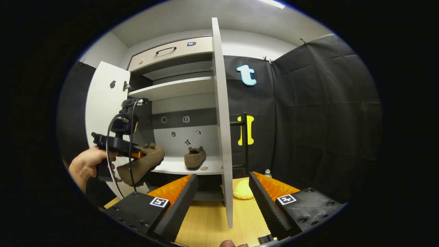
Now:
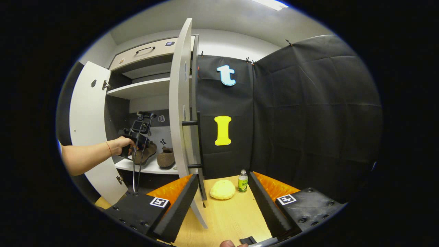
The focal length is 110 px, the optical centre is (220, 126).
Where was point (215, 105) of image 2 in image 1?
[237, 104]
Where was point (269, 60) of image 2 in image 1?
[287, 59]
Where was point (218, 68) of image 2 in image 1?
[238, 68]
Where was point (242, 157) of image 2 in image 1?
[265, 157]
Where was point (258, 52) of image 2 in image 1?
[274, 51]
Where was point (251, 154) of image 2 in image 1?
[273, 154]
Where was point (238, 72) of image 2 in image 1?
[258, 71]
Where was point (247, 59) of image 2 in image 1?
[264, 58]
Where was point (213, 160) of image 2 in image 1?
[236, 159]
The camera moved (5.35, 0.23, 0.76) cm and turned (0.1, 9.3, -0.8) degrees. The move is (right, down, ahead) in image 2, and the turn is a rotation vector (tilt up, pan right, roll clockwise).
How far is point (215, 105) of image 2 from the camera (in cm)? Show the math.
Match in image 1: (237, 104)
Lens distortion: small
Without the rotation = (237, 104) rotated by (-0.1, -9.3, 0.8) degrees = (219, 105)
Shift in x = 219 - 215 = 4 px, too small to triangulate
Depth by eye ≈ 106.0 cm
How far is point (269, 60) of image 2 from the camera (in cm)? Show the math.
Match in image 1: (287, 59)
Lens distortion: too large to triangulate
Depth by eye ≈ 83.9 cm
